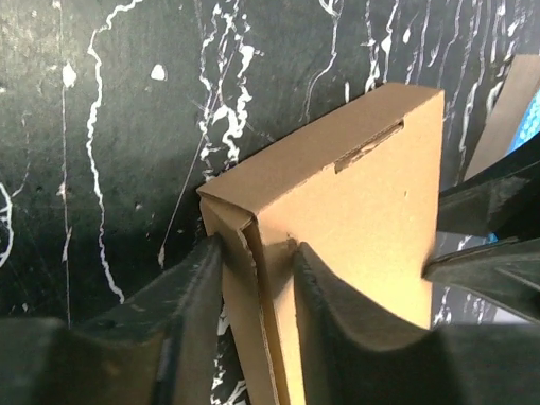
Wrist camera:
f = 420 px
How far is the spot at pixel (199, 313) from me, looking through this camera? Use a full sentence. The z-distance from the camera to the spot at pixel (199, 313) is 84 millimetres.
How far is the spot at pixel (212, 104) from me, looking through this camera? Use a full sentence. The z-distance from the camera to the spot at pixel (212, 104) is 142 millimetres.
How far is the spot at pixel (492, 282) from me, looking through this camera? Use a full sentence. The z-distance from the camera to the spot at pixel (492, 282) is 245 millimetres.
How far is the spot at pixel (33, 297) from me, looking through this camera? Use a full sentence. The z-distance from the camera to the spot at pixel (33, 297) is 115 millimetres.
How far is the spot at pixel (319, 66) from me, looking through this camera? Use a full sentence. The z-distance from the camera to the spot at pixel (319, 66) is 178 millimetres.
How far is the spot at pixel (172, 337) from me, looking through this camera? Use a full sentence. The z-distance from the camera to the spot at pixel (172, 337) is 67 millimetres.
